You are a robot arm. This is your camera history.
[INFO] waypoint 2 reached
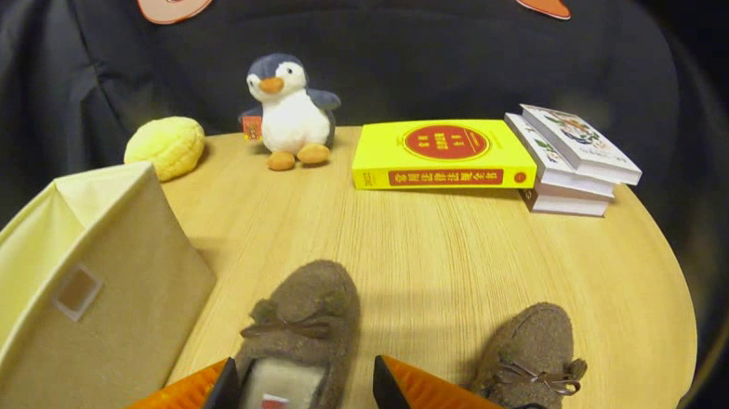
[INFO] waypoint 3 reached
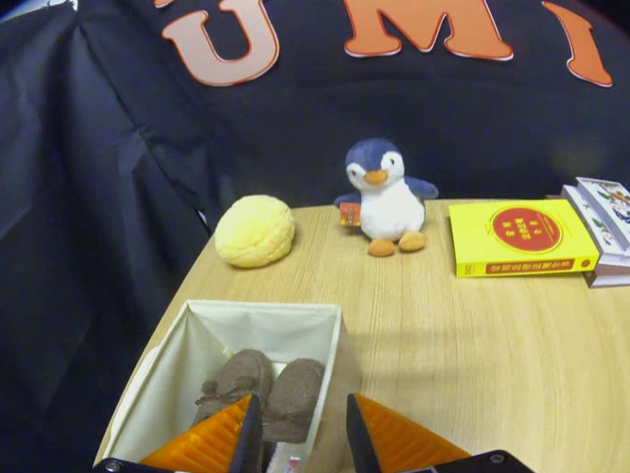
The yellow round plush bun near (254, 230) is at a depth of 545 mm.
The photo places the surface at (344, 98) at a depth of 645 mm.
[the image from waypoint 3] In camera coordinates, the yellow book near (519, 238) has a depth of 442 mm.
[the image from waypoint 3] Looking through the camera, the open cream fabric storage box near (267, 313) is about 300 mm away.
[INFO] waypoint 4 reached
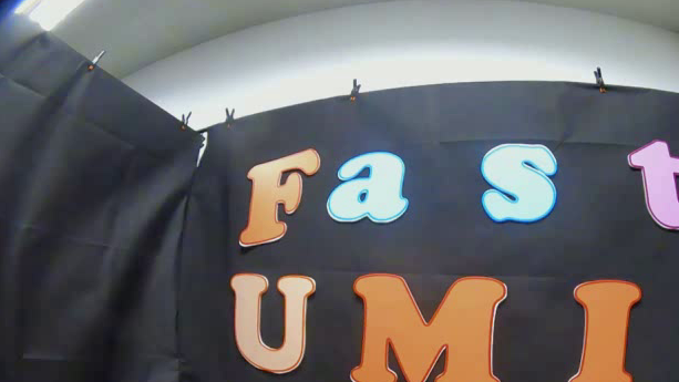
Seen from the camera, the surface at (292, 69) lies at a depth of 1856 mm.
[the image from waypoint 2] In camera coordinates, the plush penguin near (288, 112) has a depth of 475 mm.
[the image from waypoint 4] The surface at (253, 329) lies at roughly 1030 mm from the camera.
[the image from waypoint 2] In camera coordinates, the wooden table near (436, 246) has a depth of 352 mm.
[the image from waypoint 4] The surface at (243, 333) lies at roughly 1041 mm from the camera.
